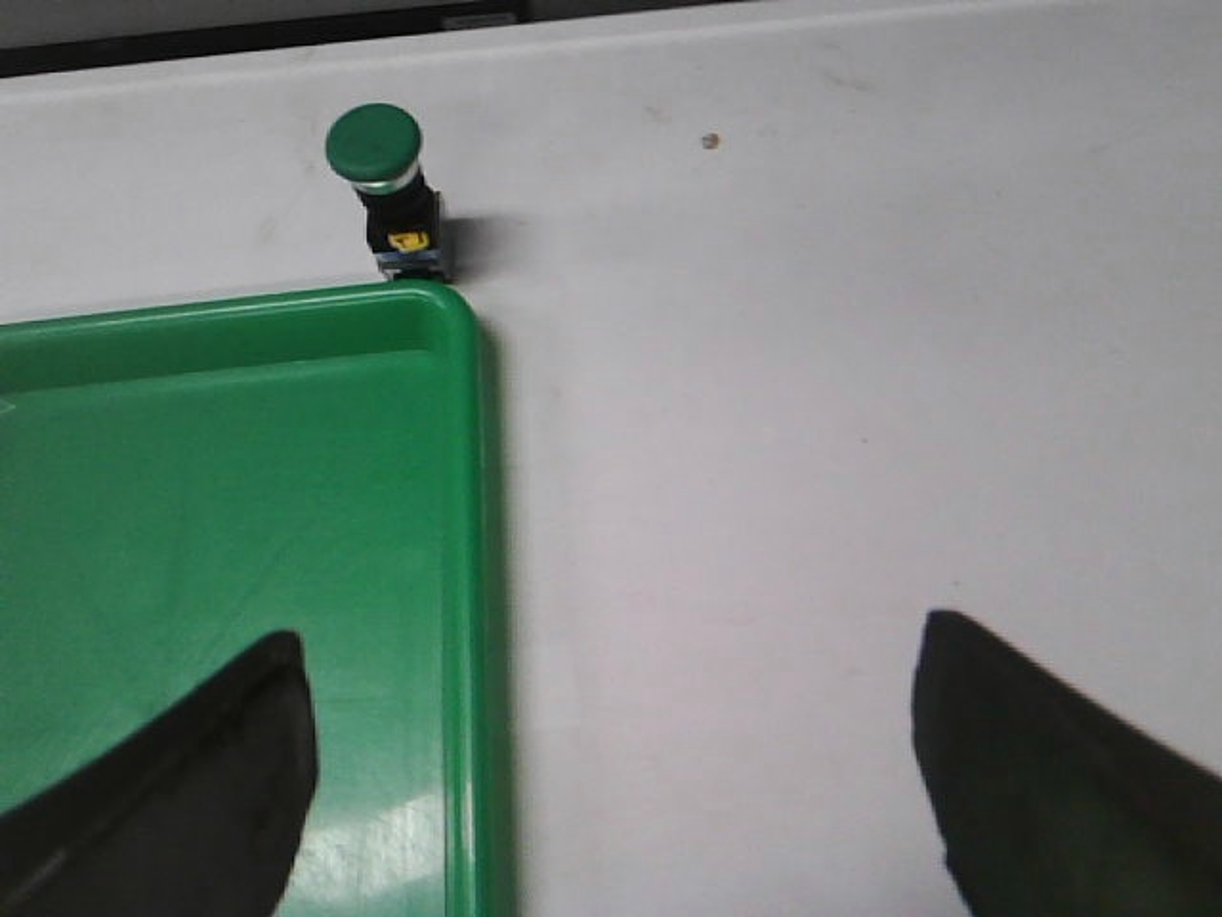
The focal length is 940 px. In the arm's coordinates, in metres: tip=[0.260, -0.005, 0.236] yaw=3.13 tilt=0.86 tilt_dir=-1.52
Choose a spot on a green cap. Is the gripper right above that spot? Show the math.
Green cap: at (375, 138)
Where the gripper would land: (679, 860)
Offset right in the image ≈ -0.102 m
Offset up in the image ≈ 0.250 m
Image right, in the arm's axes = (cos(yaw), sin(yaw)) = (cos(3.13), sin(3.13)) = (-1.000, 0.012)
Image up, in the arm's axes = (-sin(yaw), cos(yaw)) = (-0.012, -1.000)
Move = offset right * image right + offset up * image up = -0.102 * (-1.000, 0.012) + 0.250 * (-0.012, -1.000) = (0.099, -0.251) m
Goal = tip + move = (0.260, -0.005) + (0.099, -0.251) = (0.359, -0.256) m
Length of the move = sqrt(0.099^2 + (-0.251)^2) = 0.270 m
Lined up (within 0.02 m)? 0.270 >= 0.02, so no
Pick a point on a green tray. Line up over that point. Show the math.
Green tray: at (226, 472)
Where the gripper would land: (679, 860)
Offset right in the image ≈ -0.179 m
Offset up in the image ≈ 0.149 m
Image right, in the arm's axes = (cos(yaw), sin(yaw)) = (cos(3.13), sin(3.13)) = (-1.000, 0.012)
Image up, in the arm's axes = (-sin(yaw), cos(yaw)) = (-0.012, -1.000)
Move = offset right * image right + offset up * image up = -0.179 * (-1.000, 0.012) + 0.149 * (-0.012, -1.000) = (0.177, -0.151) m
Goal = tip + move = (0.260, -0.005) + (0.177, -0.151) = (0.437, -0.156) m
Length of the move = sqrt(0.177^2 + (-0.151)^2) = 0.233 m
Lined up to begin with (within 0.02 m)? 0.233 >= 0.02, so no
